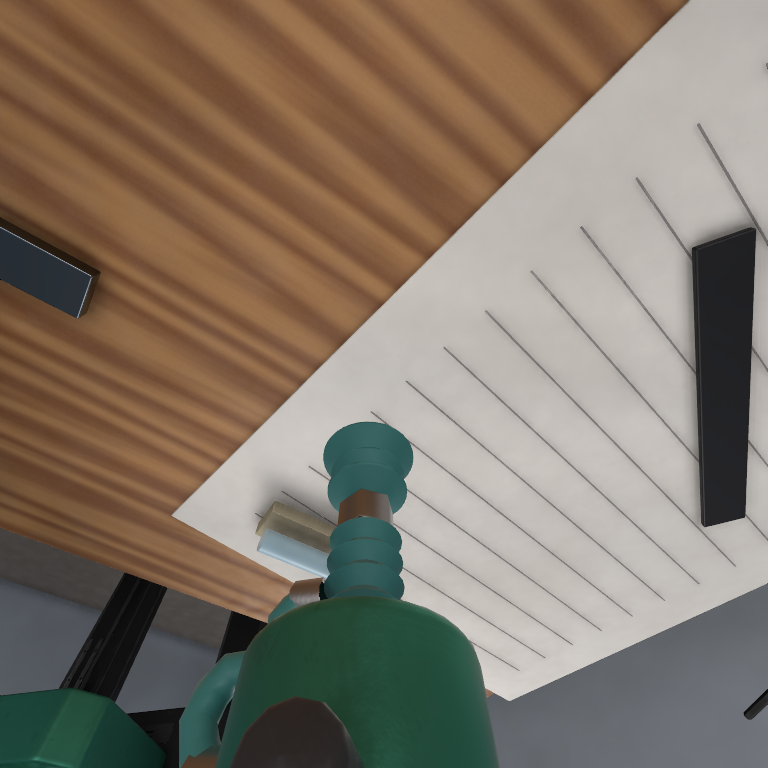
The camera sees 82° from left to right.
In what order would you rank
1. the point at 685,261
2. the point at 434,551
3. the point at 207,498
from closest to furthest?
the point at 685,261 → the point at 207,498 → the point at 434,551

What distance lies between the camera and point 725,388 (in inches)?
18.29

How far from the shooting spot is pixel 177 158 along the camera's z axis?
1.198 feet

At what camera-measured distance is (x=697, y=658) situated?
3.764 feet

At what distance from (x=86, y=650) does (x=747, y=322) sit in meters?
1.36

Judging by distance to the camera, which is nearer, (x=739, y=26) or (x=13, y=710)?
(x=739, y=26)

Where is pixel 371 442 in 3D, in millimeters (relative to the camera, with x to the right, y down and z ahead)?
(-3, 15, 115)

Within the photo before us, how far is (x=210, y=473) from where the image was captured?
0.54 metres

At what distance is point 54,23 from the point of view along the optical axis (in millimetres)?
321

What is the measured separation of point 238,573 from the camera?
63.4 centimetres

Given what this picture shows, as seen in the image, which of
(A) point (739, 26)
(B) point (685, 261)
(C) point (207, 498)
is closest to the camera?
(A) point (739, 26)

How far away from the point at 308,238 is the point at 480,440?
28.8 centimetres

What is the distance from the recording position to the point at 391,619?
63mm

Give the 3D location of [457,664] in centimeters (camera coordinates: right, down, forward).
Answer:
(1.0, 4.0, 6.3)

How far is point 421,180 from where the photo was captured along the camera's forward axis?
0.38m

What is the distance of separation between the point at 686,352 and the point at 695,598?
0.44 m

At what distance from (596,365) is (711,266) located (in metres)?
0.13

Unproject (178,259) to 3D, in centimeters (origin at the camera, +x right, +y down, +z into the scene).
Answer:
(-18.9, -11.4, 40.7)

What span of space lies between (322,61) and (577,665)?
0.92 metres

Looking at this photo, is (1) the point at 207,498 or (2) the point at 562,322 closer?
(2) the point at 562,322

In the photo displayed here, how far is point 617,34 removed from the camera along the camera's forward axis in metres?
0.33

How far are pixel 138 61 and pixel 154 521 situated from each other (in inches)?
19.77

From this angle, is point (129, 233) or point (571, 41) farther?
point (129, 233)
